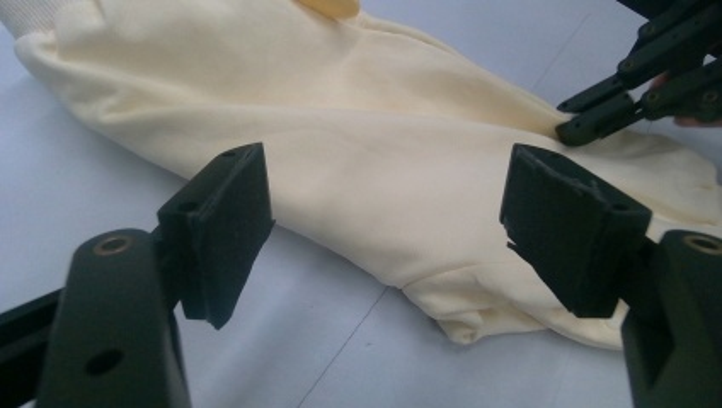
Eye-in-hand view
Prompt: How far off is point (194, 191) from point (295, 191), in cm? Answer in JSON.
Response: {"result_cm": 8.8}

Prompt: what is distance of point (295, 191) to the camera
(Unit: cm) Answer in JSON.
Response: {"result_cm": 17.0}

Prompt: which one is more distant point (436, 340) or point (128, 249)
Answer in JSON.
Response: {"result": "point (436, 340)"}

